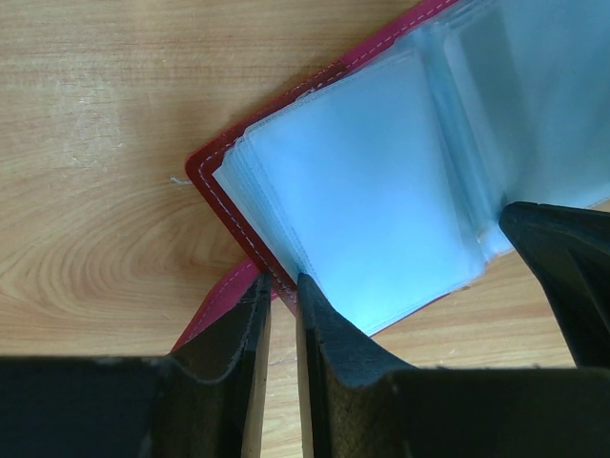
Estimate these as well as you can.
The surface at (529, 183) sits 6.0 inches from the camera.
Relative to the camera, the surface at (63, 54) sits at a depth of 4.2 inches.
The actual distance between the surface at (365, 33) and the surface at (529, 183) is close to 3.2 inches.
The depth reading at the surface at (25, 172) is 4.5 inches.
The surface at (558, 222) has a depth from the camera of 5.1 inches.
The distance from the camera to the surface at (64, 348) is 5.6 inches.
